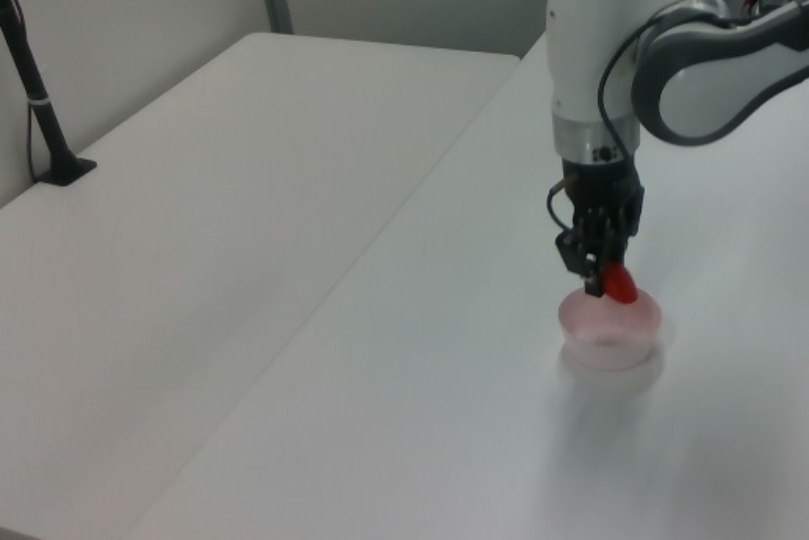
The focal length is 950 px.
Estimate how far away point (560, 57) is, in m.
0.869
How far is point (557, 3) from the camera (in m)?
0.846
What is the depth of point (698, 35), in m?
0.788
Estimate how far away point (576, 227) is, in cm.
97.9
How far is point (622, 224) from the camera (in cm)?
101.8
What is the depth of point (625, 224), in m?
1.023
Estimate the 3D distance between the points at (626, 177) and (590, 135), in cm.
7.2
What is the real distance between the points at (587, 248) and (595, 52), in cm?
23.3
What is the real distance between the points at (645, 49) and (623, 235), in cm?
25.4
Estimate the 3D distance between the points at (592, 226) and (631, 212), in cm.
8.4
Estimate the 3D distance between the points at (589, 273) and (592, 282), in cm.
2.7
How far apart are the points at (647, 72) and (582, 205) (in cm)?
20.2
